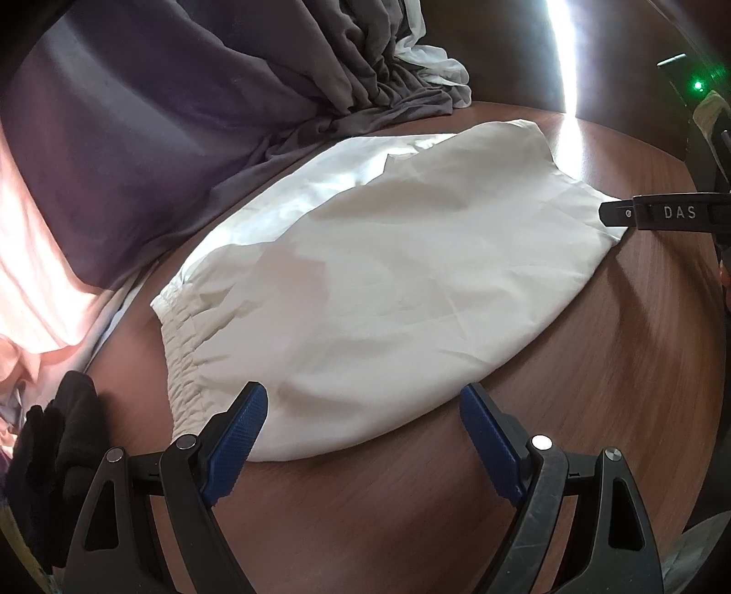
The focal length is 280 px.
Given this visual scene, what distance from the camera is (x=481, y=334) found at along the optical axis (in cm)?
14.2

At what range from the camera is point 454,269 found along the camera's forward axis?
0.170 m

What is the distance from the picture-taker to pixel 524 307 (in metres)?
0.145

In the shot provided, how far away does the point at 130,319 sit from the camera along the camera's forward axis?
322 mm

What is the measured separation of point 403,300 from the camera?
16.6 cm

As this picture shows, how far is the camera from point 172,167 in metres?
0.305

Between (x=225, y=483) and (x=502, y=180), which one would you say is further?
(x=502, y=180)

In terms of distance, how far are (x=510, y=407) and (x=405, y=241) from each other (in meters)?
0.126

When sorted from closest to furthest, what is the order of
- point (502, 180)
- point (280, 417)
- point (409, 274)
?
1. point (280, 417)
2. point (409, 274)
3. point (502, 180)

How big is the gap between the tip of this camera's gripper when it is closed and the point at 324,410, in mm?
30

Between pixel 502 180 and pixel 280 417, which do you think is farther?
pixel 502 180

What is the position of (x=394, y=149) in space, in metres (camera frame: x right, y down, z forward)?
(0.042, -0.216, 0.345)

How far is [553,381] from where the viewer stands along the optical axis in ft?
0.410

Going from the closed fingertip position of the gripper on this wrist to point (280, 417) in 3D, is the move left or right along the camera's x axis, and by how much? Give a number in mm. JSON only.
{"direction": "left", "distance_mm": 47}

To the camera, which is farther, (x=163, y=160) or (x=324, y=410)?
(x=163, y=160)

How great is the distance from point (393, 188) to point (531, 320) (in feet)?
0.453

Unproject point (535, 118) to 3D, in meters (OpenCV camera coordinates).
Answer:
(0.301, -0.329, 0.345)

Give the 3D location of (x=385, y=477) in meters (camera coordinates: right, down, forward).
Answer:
(0.011, 0.088, 0.125)

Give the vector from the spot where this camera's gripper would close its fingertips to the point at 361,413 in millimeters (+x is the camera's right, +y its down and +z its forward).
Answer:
(-1, 19, 3)

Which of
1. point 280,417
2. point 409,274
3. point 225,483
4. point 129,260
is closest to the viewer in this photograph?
point 225,483

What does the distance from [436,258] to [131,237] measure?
1.460 ft

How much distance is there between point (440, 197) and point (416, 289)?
3.36 inches

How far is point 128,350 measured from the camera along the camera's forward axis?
11.02 inches

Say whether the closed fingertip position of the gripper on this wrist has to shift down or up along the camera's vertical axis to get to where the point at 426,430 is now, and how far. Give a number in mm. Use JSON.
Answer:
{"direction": "down", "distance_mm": 30}

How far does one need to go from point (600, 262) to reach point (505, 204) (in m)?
0.089

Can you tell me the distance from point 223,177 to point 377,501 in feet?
1.616

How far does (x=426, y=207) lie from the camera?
0.202 meters
